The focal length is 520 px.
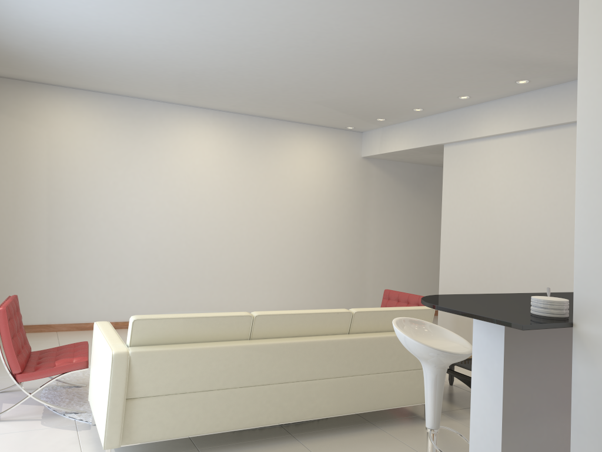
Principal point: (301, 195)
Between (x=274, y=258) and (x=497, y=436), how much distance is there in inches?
234

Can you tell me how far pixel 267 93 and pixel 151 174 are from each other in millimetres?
2052

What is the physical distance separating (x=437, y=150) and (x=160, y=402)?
19.1 ft

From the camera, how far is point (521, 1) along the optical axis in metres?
3.72

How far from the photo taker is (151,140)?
290 inches

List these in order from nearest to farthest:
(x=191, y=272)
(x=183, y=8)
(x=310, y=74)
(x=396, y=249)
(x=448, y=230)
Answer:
1. (x=183, y=8)
2. (x=310, y=74)
3. (x=448, y=230)
4. (x=191, y=272)
5. (x=396, y=249)

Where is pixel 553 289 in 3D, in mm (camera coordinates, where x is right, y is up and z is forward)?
(2732, -1016, 5630)

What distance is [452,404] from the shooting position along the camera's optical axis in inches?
183

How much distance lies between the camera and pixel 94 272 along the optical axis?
274 inches

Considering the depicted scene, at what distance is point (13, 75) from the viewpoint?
6.45 m

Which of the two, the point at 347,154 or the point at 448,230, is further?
the point at 347,154

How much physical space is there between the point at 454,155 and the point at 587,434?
5.55 meters

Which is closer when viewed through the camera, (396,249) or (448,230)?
(448,230)

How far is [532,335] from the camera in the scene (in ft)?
8.07

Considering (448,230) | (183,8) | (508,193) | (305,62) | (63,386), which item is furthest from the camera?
(448,230)

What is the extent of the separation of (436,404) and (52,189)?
18.7 ft

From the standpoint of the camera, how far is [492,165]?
6.51 metres

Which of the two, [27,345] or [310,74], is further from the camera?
[310,74]

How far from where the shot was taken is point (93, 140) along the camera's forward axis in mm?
7004

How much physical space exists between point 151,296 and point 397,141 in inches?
170

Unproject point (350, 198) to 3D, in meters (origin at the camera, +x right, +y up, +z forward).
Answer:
(0.85, -0.06, 8.86)

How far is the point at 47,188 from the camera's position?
22.1ft

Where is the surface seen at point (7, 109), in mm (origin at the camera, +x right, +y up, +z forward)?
(-3689, 1075, 6550)
